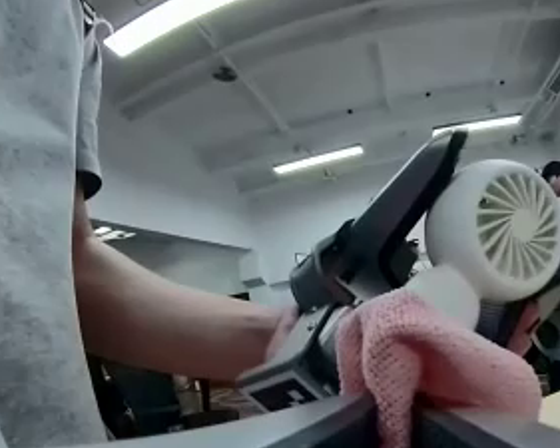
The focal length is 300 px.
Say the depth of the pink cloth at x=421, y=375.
0.08 m.
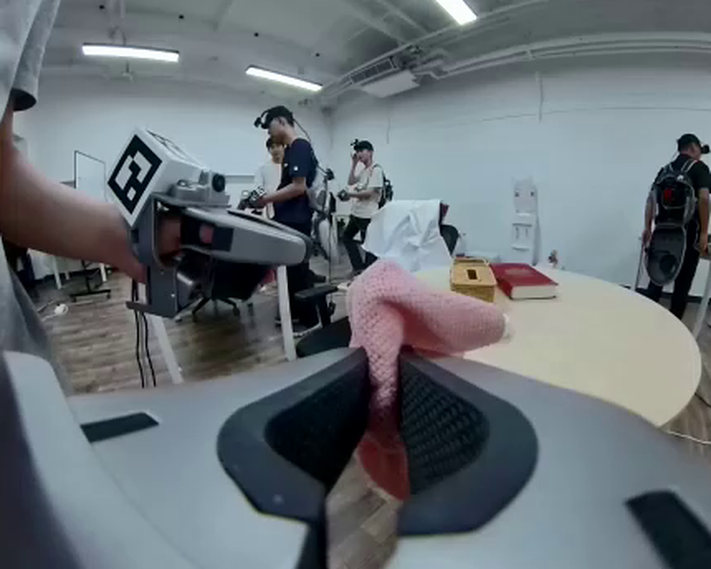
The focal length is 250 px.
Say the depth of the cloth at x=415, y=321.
0.11 m.
